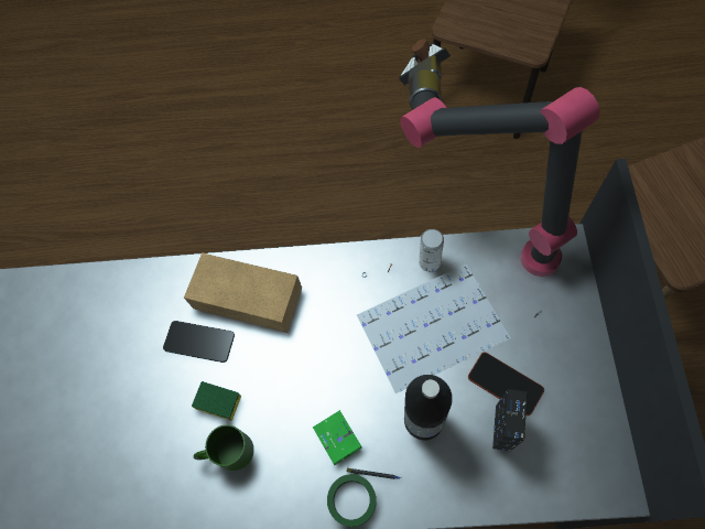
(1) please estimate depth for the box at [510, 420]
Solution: 1.21 m.
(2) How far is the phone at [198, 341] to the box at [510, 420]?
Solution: 0.73 m.
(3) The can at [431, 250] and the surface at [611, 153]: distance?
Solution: 1.53 m.
